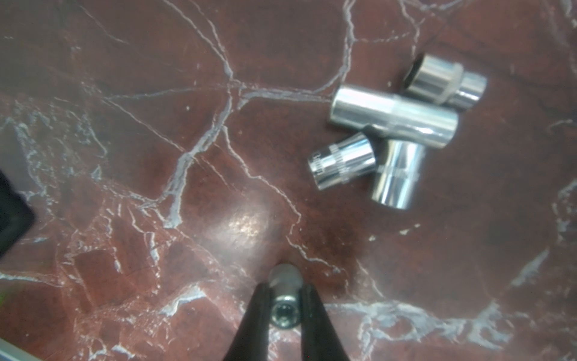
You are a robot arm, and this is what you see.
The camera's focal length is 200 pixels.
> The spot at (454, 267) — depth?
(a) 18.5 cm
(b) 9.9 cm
(b) 9.9 cm
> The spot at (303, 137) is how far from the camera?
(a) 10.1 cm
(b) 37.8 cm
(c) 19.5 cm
(a) 10.1 cm
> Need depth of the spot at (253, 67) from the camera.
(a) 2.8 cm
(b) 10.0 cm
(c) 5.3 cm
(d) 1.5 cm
(b) 10.0 cm
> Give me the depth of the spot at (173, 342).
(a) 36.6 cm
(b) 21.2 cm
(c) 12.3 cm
(c) 12.3 cm
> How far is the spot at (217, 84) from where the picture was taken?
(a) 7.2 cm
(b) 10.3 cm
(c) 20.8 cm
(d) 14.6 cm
(b) 10.3 cm
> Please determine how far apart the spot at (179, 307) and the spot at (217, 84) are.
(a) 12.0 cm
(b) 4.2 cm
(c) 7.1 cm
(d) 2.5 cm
(a) 12.0 cm
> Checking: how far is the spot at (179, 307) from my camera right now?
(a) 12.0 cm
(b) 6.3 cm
(a) 12.0 cm
